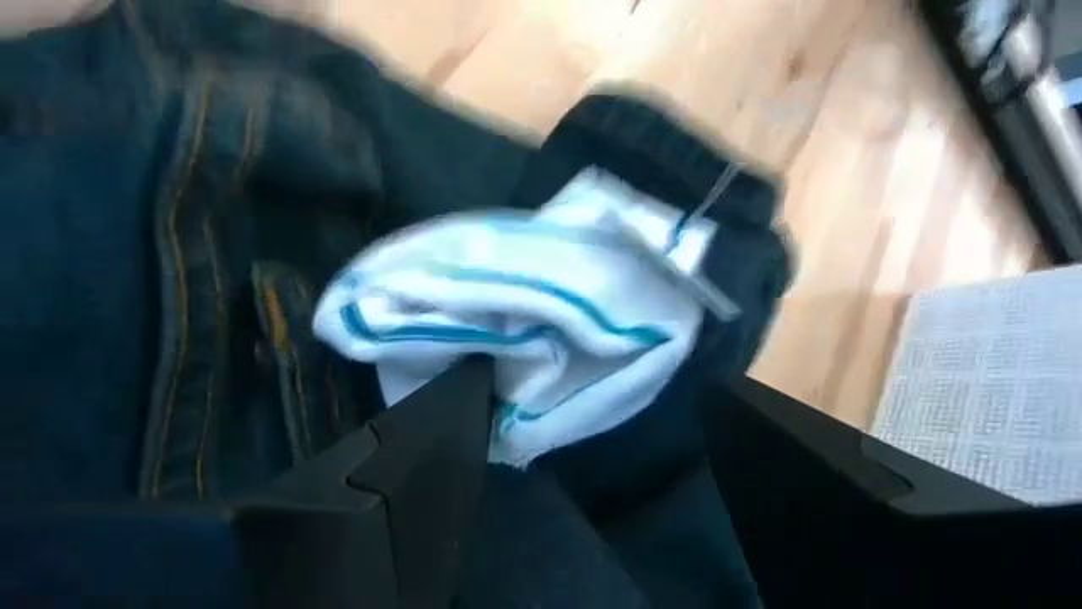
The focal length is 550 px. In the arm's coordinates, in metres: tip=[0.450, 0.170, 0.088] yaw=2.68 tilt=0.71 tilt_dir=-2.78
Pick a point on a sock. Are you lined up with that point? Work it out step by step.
Sock: pixel (508, 432)
Spot straight below the gripper: (452, 388)
Gap right in the picture: about -0.007 m (as if seen from straight overhead; perspective puts the point's pixel right of the landing spot)
Gap up in the picture: about -0.009 m
Picture right, in the arm's axes = (cos(yaw), sin(yaw)) = (cos(2.68), sin(2.68)) = (-0.895, 0.445)
Picture up, in the arm's axes = (-sin(yaw), cos(yaw)) = (-0.445, -0.895)
Move = gap right * picture right + gap up * picture up = -0.007 * (-0.895, 0.445) + (-0.009) * (-0.445, -0.895) = (0.010, 0.005) m
Target = tip + move = (0.450, 0.170) + (0.010, 0.005) = (0.460, 0.175) m
Distance to move = sqrt(0.010^2 + 0.005^2) = 0.011 m
Lined up (within 0.02 m)? 0.011 < 0.02, so yes
